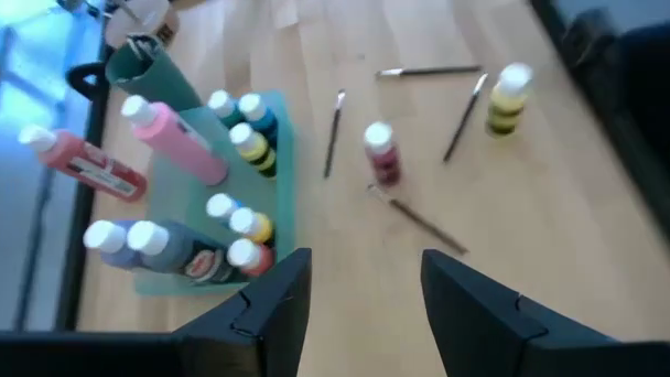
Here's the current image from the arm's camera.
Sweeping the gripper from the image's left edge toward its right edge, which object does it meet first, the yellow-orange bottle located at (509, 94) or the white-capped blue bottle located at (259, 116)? the white-capped blue bottle
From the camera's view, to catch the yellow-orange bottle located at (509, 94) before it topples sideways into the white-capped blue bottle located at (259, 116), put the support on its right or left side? left
